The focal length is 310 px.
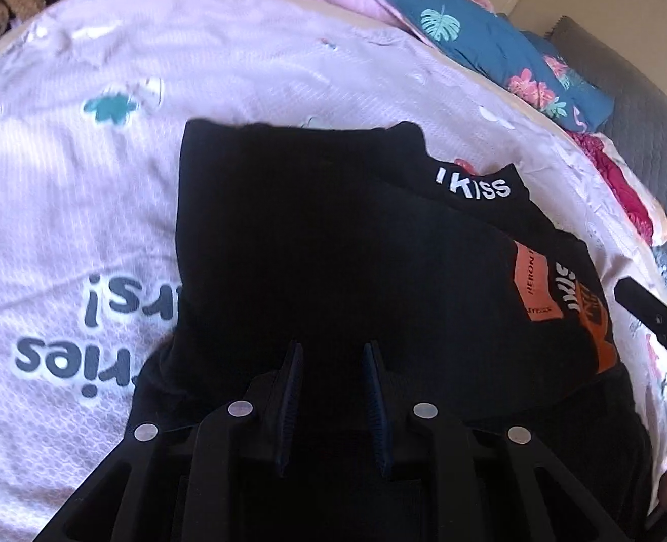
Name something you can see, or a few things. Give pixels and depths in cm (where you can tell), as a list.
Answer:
- black garment (308, 238): 14.5 cm
- pink printed bed sheet (54, 207)

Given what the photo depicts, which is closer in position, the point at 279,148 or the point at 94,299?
the point at 94,299

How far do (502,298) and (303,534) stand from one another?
6.77 inches

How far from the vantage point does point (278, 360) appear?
0.112 m

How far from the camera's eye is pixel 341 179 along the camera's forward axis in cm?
17.3

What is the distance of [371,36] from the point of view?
43.0 cm

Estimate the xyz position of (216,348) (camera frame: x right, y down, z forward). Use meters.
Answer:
(-0.042, 0.028, 0.105)

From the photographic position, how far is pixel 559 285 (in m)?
0.205

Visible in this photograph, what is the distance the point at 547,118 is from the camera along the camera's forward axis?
0.825 meters

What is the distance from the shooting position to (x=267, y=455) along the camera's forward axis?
0.206 feet

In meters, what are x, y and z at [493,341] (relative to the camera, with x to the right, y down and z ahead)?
(0.091, 0.040, 0.158)

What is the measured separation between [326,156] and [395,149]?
0.207 ft

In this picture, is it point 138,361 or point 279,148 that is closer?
point 138,361

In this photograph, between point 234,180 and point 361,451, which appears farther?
point 234,180

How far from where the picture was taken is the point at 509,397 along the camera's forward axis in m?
0.145

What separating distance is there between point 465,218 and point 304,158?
0.383 feet

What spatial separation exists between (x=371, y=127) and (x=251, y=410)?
0.778ft

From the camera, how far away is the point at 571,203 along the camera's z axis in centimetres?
37.0
